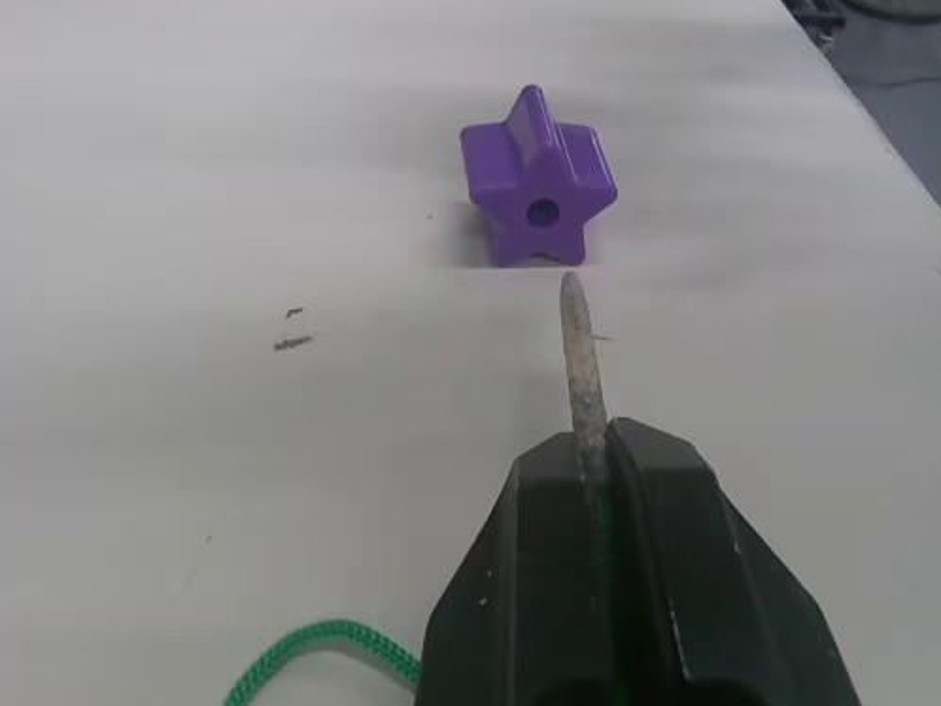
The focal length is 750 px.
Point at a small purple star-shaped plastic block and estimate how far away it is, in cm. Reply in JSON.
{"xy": [537, 178], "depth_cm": 16.0}
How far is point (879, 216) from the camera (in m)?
0.203
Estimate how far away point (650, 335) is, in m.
0.159
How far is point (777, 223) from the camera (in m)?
0.195
